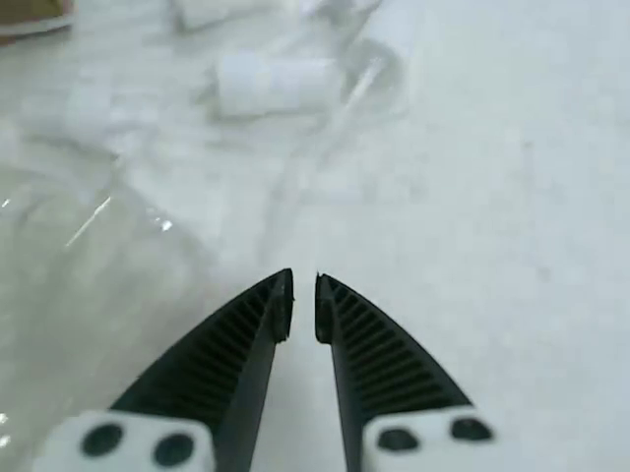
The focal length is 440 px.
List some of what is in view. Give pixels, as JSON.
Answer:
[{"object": "spray tops", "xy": [271, 85]}]

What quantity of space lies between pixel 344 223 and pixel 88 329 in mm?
108

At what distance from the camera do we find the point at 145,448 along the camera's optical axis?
2.81 inches

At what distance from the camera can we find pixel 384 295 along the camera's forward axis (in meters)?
0.173

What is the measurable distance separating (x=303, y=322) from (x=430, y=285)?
2.02 inches

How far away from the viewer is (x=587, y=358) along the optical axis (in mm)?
162

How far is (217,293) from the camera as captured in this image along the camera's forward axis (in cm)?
17.5

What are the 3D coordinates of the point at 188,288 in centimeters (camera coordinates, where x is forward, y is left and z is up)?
(17.6, 5.3, -2.1)

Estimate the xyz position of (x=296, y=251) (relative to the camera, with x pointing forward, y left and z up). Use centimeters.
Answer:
(17.9, 1.1, -0.6)

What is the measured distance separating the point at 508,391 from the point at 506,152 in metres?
0.095

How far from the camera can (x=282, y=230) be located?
7.15 inches

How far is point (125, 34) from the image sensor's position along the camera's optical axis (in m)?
0.206

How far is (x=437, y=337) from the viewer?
167mm

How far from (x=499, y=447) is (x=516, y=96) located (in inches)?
6.43

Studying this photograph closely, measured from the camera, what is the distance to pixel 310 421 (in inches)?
6.33
